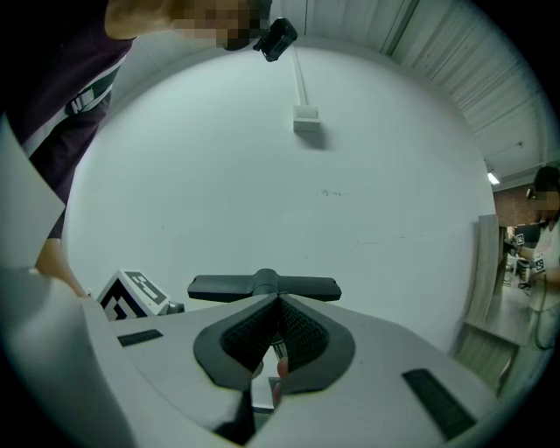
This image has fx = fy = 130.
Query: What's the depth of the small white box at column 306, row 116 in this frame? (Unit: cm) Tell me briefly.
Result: About 38.8 centimeters from the camera.
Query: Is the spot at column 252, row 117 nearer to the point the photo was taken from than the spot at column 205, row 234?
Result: No.
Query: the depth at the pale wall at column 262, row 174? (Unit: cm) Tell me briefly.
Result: Looks like 38.9 centimeters.
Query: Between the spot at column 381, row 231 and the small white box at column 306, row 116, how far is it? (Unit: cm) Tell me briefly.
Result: Looks like 45.9 centimeters.
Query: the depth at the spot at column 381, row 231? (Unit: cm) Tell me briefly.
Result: About 34.6 centimeters from the camera.
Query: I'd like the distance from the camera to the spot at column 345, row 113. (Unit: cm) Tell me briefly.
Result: I'd say 41.7 centimeters.
